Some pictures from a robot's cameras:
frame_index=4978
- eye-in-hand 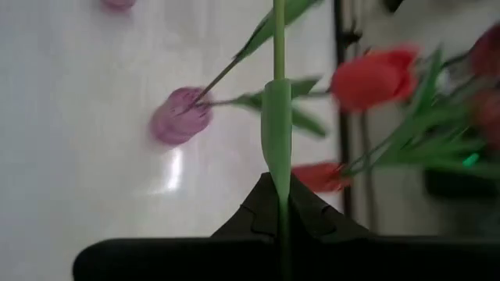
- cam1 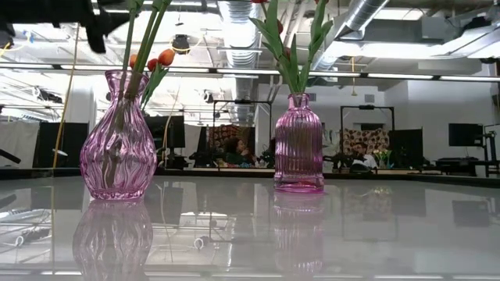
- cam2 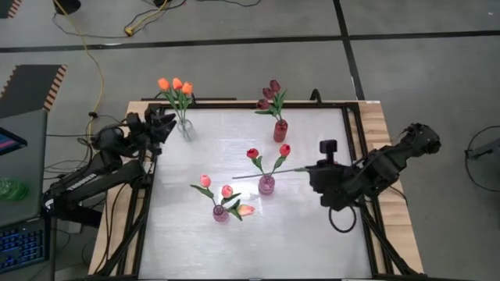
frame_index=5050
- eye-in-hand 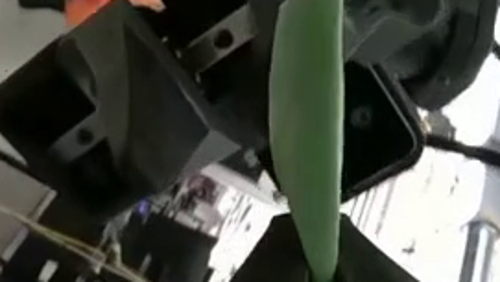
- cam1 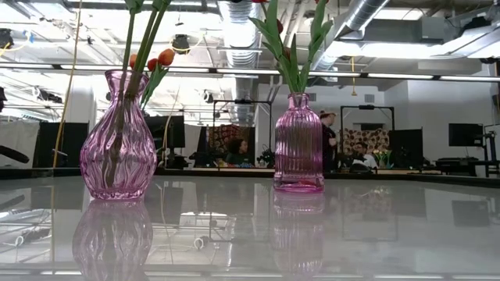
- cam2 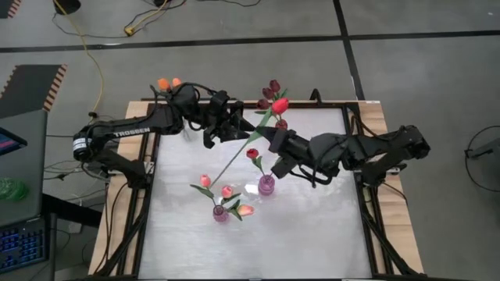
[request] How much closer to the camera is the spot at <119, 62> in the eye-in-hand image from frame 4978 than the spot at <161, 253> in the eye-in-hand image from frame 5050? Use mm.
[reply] 2824 millimeters
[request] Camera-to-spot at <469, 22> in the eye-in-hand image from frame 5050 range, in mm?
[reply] 235 millimeters
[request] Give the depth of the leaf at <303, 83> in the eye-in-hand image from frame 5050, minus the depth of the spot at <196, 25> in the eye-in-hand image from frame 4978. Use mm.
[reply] -358 millimeters
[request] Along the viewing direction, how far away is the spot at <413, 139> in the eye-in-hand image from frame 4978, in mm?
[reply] 309 millimeters
